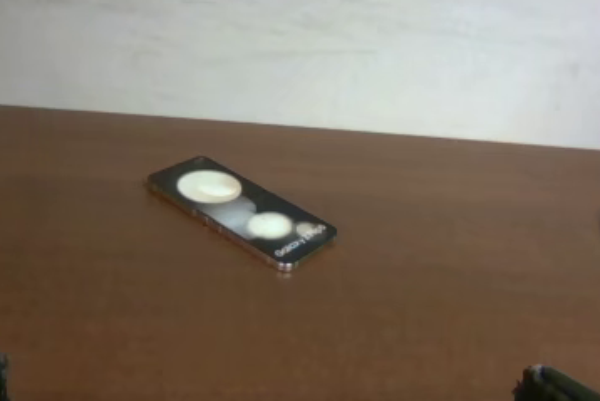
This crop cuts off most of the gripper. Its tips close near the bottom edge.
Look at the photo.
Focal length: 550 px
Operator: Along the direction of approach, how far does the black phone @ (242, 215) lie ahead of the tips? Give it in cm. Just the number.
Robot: 32.9
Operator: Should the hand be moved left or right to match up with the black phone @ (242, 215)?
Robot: left
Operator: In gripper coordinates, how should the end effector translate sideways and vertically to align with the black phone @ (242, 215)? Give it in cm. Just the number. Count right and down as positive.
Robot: -2.4, 13.9
